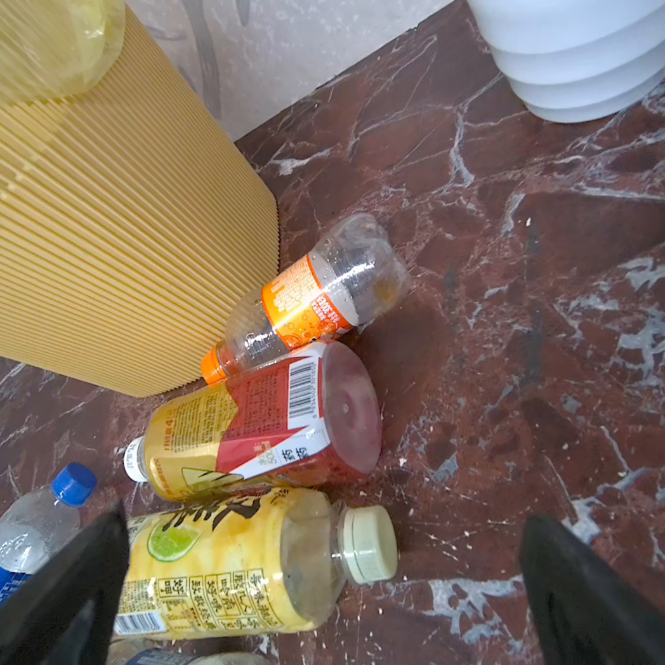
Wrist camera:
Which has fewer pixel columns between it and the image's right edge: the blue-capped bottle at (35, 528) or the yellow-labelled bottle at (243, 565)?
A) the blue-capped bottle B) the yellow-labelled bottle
B
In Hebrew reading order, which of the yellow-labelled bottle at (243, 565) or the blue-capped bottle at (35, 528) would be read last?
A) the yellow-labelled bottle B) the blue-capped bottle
B
